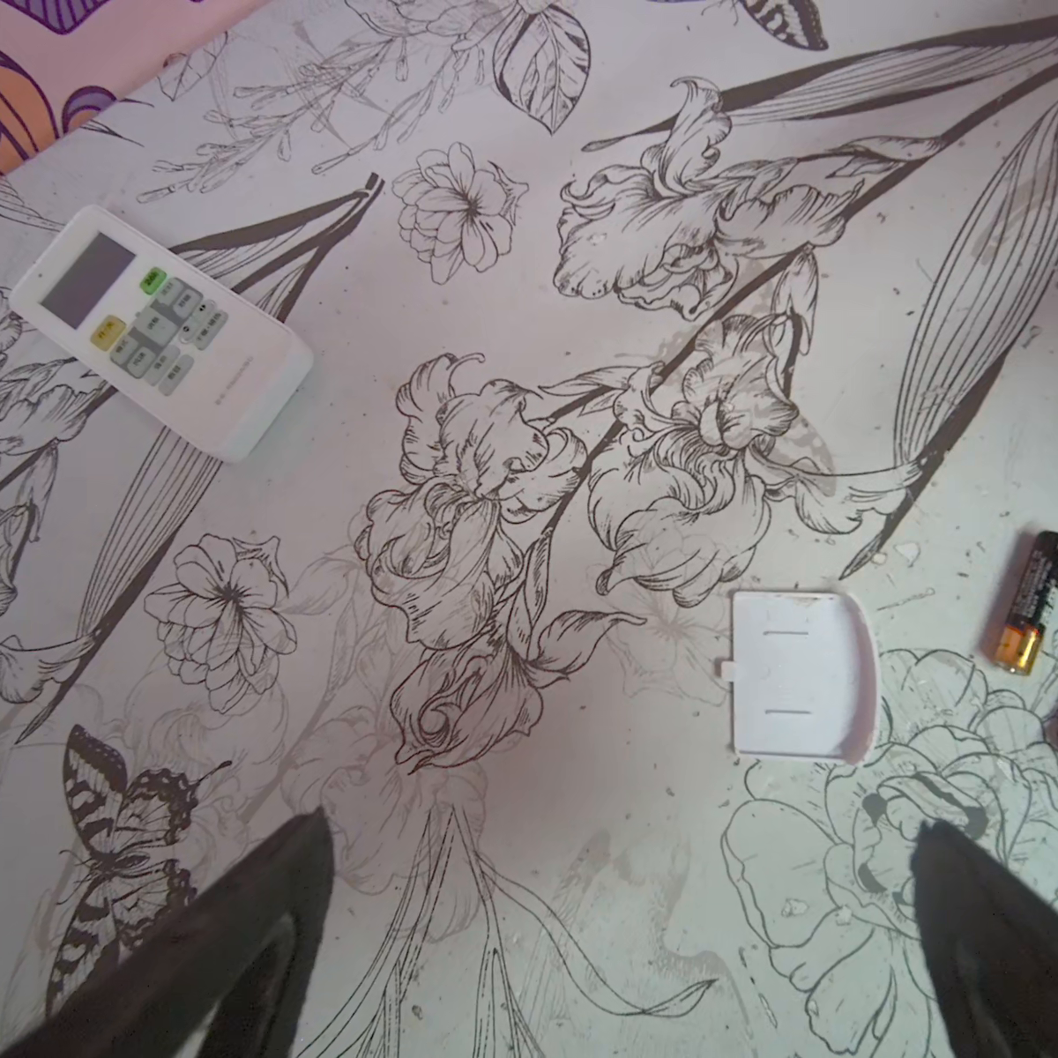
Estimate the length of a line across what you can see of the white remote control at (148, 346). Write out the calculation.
Physical size: about 5.3 cm
Endpoints: (118, 389), (201, 273)
Apparent size = sqrt((201 - 118)^2 + (389 - 273)^2) = 143 px
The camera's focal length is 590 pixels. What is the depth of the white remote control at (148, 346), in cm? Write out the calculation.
Distance = focal length * physical size / apparent size = 590 * 5.3 / 143 = 21.9 cm
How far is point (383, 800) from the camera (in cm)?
19.8
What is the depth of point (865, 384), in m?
0.21
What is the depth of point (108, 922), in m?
0.20
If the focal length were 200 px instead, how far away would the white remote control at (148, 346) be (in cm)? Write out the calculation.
Distance = focal length * physical size / apparent size = 200 * 5.3 / 143 = 7.4 cm
